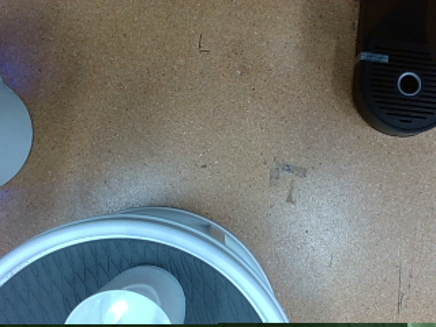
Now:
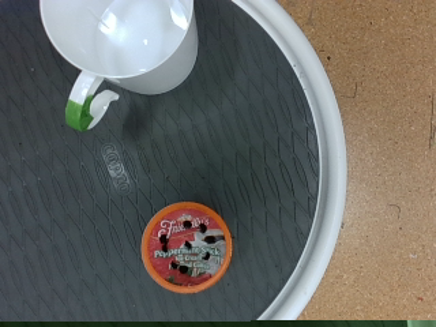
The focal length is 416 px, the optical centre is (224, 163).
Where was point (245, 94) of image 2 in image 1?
out of view
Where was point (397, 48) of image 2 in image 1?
[367, 222]
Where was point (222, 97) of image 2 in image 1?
out of view
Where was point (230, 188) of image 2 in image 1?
out of view
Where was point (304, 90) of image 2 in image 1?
out of view
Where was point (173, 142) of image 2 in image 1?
out of view
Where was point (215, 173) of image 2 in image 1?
out of view
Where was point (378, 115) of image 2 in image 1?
[351, 283]
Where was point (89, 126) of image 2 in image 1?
out of view
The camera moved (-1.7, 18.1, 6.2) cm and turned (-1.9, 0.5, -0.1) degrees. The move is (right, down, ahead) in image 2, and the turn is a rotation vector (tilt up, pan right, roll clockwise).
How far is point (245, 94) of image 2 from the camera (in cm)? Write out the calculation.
In image 1: out of view, so can't triangulate
Depth ~ 28.0 cm
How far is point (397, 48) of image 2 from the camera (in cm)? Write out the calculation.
In image 1: (367, 222)
Lens distortion: small
Without the rotation = (367, 222) rotated by (1.9, -0.5, 0.1) degrees = (362, 208)
Parallax in y = 208 - 48 = 160 px
Pixels from centre = 208 - 163 = 45 px
Depth = (focal length * move down - pixels from centre * move ahead) / parallax = (416 * 18.1 - 45 * 6.2) / 160 = (7529.6 - 279) / 160 = 7250.6 / 160 = 45.3 cm
